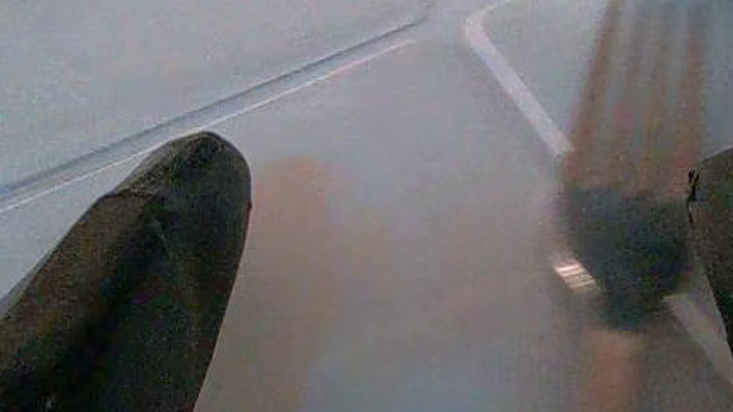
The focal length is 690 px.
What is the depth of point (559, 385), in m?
0.097
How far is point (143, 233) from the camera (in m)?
0.069
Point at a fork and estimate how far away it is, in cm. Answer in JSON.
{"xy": [637, 139], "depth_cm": 12.8}
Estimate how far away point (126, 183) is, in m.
0.084
